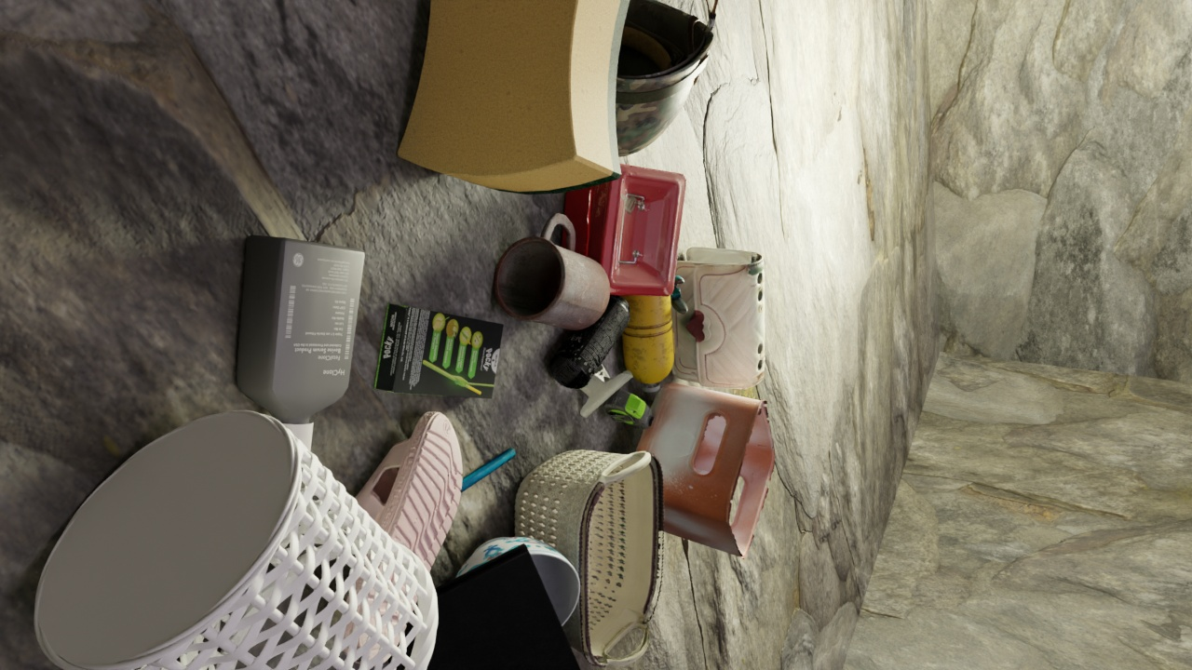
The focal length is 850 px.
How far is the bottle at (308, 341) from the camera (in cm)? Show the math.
Opposite edges: (335, 246), (309, 448)
Real span: about 16.3 cm
Apparent span = sqrt((335 - 309)^2 + (448 - 246)^2) = 204 px
Depth = focal length * real span / apparent span = 850 * 16.3 / 204 = 67.9 cm
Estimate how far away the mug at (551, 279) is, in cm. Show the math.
Opposite edges: (521, 239), (583, 329)
Real span: about 12.1 cm
Apparent span = sqrt((583 - 521)^2 + (329 - 239)^2) = 109 px
Depth = focal length * real span / apparent span = 850 * 12.1 / 109 = 94.4 cm
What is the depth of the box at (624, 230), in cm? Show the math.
Opposite edges: (624, 164), (624, 296)
Real span: about 16.2 cm
Apparent span = 296 - 164 = 132 px
Depth = focal length * real span / apparent span = 850 * 16.2 / 132 = 104.3 cm
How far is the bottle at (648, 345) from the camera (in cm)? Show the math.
Opposite edges: (648, 296), (648, 385)
Real span: about 12.2 cm
Apparent span = 385 - 296 = 89 px
Depth = focal length * real span / apparent span = 850 * 12.2 / 89 = 116.5 cm
